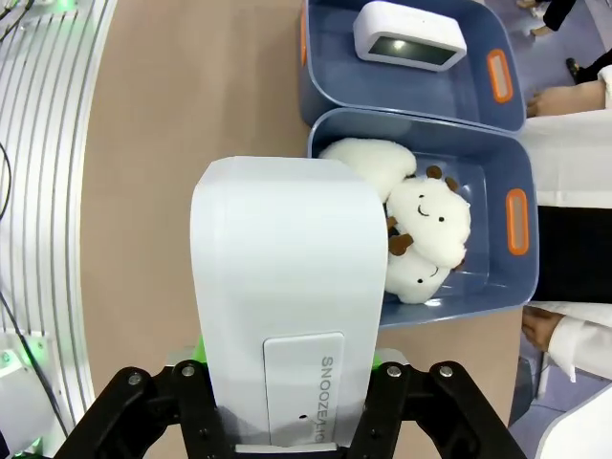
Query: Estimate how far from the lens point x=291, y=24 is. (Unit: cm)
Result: 39.1
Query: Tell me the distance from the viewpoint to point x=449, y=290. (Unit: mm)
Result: 408
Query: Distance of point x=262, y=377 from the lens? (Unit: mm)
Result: 85
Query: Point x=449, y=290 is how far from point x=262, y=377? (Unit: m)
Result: 0.377
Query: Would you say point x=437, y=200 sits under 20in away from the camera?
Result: yes
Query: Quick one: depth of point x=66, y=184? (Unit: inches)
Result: 17.7
